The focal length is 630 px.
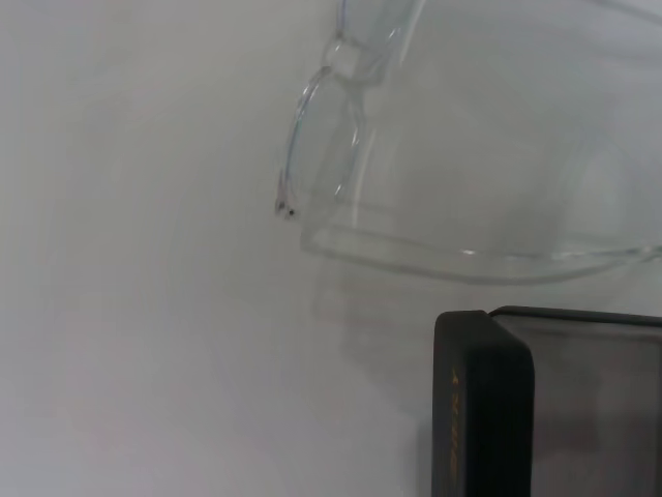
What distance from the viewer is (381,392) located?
11.11 inches

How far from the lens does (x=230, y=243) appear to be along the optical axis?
0.326 metres

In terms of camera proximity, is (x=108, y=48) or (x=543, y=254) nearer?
(x=543, y=254)

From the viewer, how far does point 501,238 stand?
0.266 meters

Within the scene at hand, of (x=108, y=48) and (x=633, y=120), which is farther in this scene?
(x=108, y=48)

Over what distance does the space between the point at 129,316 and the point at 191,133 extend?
0.107 metres

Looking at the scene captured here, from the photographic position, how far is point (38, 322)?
0.383 metres

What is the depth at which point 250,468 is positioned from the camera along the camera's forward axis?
1.012ft

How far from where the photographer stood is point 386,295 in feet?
0.937

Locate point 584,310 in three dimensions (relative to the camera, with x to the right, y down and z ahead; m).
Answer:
(0.102, 0.023, 0.249)

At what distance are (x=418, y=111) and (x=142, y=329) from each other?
18.7cm

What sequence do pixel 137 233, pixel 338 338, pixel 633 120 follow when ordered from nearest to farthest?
pixel 633 120 < pixel 338 338 < pixel 137 233

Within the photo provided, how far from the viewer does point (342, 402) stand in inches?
11.41

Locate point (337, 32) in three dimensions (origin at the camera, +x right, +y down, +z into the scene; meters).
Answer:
(0.007, -0.107, 0.310)

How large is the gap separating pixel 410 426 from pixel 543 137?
0.442 feet

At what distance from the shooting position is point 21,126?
406mm
